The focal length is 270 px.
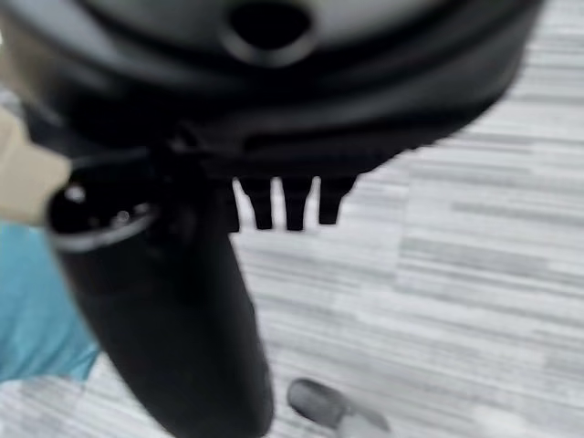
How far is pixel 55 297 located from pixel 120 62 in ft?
2.414

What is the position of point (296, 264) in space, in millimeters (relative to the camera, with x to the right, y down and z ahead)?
(11, 85, 654)

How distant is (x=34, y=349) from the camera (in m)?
0.527

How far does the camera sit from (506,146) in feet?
2.082

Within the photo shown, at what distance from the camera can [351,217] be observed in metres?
0.660

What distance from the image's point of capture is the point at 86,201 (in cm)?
6.0

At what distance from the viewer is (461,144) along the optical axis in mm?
663

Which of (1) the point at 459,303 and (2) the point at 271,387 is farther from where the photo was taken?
(1) the point at 459,303

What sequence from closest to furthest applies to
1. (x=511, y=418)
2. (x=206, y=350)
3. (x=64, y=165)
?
(x=206, y=350), (x=511, y=418), (x=64, y=165)

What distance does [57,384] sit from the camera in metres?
0.687

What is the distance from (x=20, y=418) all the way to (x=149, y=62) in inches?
41.83

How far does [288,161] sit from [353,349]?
0.576 meters

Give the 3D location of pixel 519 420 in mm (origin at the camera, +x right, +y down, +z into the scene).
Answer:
(392, 329, 466)

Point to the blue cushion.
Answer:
[32, 310]

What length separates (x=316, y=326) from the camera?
592 mm

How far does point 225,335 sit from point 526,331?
64.2cm

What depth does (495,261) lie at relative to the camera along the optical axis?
55.6cm
